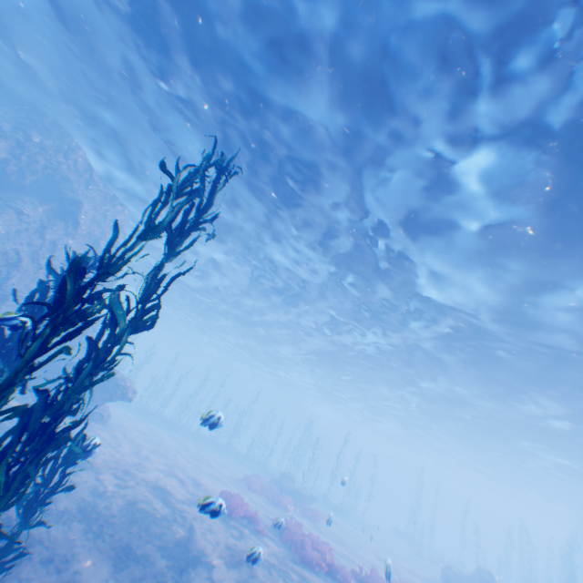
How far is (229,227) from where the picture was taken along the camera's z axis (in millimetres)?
17625

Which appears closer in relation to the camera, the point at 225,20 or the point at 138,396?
the point at 225,20

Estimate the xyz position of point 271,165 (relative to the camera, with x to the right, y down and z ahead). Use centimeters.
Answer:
(-87, -535, 1236)

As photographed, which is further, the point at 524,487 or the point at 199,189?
the point at 524,487

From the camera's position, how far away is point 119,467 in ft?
39.0

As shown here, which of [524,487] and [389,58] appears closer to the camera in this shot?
[389,58]

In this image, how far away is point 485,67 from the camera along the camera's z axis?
7.12m

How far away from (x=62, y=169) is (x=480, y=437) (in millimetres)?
43557

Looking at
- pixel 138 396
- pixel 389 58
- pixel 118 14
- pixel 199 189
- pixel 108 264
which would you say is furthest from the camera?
pixel 138 396

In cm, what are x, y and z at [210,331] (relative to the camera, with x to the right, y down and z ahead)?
(-1166, 573, 4216)

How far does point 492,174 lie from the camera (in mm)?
9086

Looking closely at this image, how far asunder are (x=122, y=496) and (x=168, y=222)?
9.70 metres

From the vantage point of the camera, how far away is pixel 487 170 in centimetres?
905

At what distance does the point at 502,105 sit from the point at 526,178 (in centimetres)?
248

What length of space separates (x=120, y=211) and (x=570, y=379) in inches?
1176

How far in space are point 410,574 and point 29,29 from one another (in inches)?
1353

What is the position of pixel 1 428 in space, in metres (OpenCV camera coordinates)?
(-10.04, 4.74, 10.09)

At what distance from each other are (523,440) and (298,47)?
116 feet

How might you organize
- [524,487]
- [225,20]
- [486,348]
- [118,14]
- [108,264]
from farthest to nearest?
[524,487] → [486,348] → [118,14] → [225,20] → [108,264]

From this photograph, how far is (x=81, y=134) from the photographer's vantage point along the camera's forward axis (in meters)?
16.0

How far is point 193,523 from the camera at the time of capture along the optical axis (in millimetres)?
10023

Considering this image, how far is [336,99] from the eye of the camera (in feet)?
30.0

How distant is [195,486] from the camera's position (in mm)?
14422
